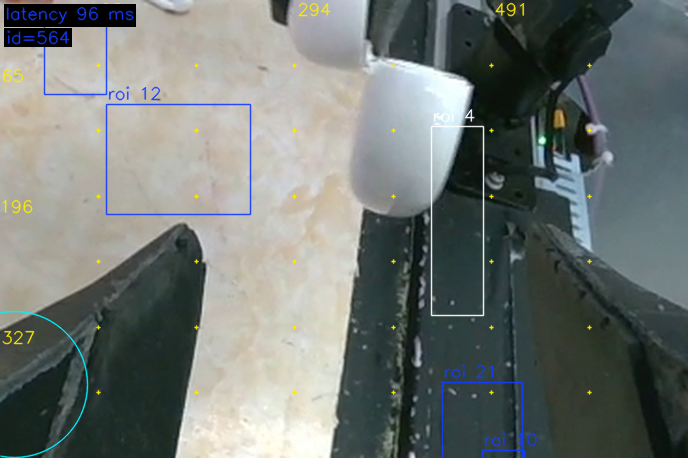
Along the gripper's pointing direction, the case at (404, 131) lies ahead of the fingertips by 0.8 cm.
